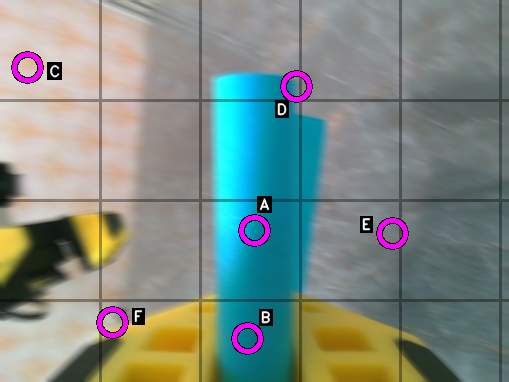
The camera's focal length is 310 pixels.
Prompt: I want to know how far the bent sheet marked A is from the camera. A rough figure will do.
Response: I'd estimate 5 cm.

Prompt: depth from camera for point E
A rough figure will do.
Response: Close to 21 cm.

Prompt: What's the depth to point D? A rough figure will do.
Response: It's about 30 cm away.

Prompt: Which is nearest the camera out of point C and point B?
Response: Going with point B.

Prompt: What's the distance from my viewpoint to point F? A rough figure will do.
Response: About 73 cm from the camera.

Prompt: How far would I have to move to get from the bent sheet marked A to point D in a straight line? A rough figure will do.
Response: That's roughly 28 cm.

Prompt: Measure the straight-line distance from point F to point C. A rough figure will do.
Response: I get 59 cm.

